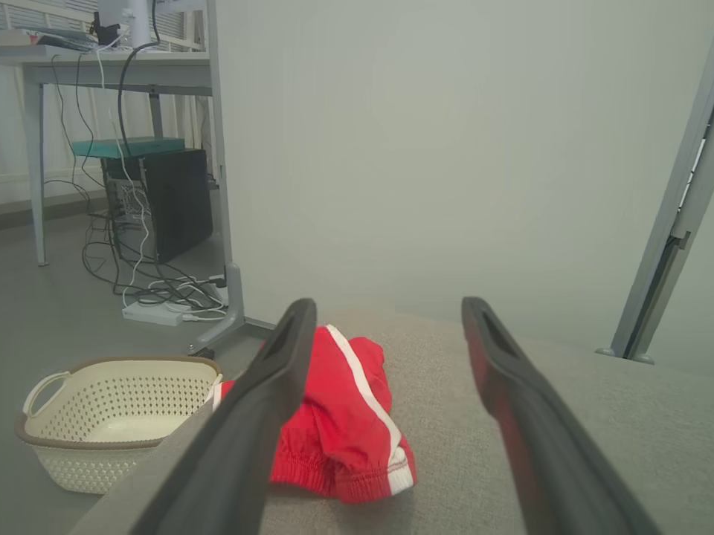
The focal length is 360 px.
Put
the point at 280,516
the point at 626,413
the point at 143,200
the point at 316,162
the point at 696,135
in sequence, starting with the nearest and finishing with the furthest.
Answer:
the point at 280,516 → the point at 626,413 → the point at 696,135 → the point at 316,162 → the point at 143,200

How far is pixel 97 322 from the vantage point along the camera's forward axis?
1.265 metres

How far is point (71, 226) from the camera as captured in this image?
222.3cm

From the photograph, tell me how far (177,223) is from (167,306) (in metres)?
0.628

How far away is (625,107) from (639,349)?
48.7 centimetres

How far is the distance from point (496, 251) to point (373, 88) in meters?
0.430

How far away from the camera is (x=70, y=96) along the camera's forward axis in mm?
2024

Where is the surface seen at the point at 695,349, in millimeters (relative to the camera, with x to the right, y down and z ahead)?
(684, 165, 650)

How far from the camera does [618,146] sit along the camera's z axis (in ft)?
2.005

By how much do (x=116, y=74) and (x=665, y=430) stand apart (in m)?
1.451

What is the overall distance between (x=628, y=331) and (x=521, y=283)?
0.238m

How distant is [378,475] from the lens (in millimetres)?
212

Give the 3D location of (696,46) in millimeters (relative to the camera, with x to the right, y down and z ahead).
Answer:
(542, -359, 523)

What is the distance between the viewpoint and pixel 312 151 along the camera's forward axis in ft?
2.891

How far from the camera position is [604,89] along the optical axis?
597 mm

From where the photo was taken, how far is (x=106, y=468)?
0.600m

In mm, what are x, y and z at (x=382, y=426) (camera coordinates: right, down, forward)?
(18, 116, 259)

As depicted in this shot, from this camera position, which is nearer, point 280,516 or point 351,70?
point 280,516

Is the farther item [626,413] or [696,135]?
[696,135]

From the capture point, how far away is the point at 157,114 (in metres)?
2.236

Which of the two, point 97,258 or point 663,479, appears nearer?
point 663,479

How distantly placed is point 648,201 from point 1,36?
1.888 meters

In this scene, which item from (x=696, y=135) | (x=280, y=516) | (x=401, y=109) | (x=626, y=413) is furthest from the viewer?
(x=401, y=109)
